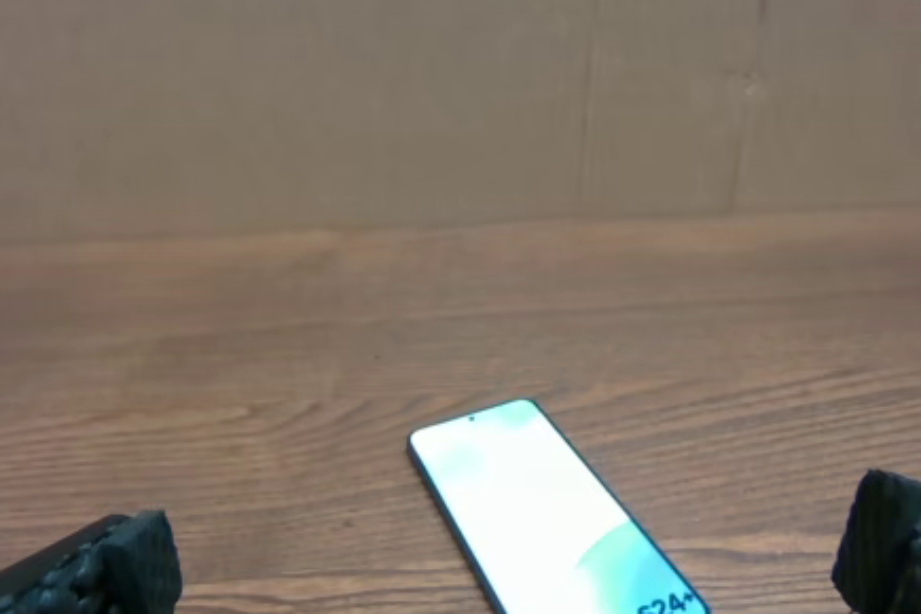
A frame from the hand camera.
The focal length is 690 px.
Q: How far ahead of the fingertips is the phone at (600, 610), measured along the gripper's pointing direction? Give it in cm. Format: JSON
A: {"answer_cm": 11.8}
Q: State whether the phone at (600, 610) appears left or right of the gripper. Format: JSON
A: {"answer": "right"}
